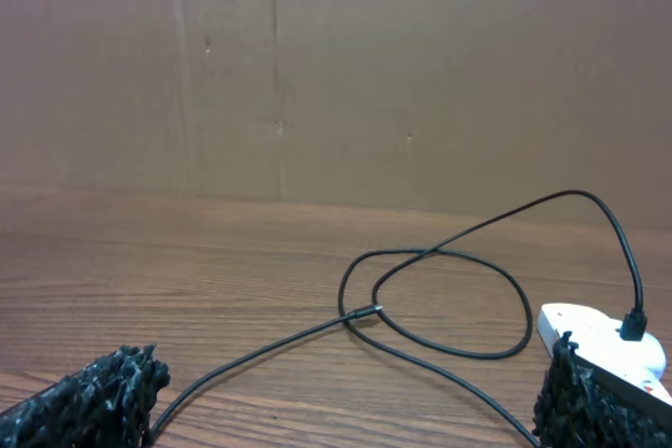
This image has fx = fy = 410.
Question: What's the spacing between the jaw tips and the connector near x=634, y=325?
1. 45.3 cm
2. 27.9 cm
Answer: 2

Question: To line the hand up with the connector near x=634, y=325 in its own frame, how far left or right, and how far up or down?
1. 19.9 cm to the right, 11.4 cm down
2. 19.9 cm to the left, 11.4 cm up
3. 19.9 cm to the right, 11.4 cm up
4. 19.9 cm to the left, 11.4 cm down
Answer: 1

